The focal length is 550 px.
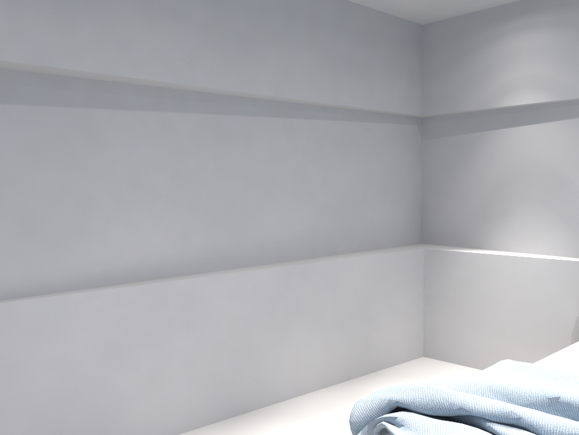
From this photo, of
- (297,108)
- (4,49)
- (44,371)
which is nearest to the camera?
(4,49)

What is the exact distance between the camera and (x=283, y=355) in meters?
3.61

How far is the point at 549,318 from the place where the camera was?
3.85 metres

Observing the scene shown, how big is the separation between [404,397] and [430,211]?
269 centimetres

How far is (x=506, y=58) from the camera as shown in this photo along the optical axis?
407 centimetres

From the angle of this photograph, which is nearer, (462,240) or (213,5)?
(213,5)

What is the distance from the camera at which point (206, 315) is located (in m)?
3.24

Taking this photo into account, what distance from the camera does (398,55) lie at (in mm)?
4361

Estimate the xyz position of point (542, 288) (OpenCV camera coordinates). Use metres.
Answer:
(1.79, 0.50, 3.87)

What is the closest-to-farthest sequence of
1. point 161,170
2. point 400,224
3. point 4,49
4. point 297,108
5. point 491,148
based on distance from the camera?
point 4,49 < point 161,170 < point 297,108 < point 491,148 < point 400,224

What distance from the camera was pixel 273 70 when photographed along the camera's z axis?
11.4 feet

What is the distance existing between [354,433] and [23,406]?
5.22ft

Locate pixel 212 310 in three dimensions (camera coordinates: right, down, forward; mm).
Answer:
(-459, 553, 3266)

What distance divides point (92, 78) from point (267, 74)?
1086mm

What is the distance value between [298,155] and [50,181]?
1.69 m

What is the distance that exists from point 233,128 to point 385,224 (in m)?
1.67

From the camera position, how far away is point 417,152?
15.5 feet

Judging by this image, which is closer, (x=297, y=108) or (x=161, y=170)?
(x=161, y=170)

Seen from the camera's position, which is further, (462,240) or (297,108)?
(462,240)

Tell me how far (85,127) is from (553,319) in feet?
10.8

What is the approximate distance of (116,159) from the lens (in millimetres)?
2957

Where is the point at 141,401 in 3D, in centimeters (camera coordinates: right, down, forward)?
(-81, 101, 301)

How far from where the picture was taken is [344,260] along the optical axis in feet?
12.9
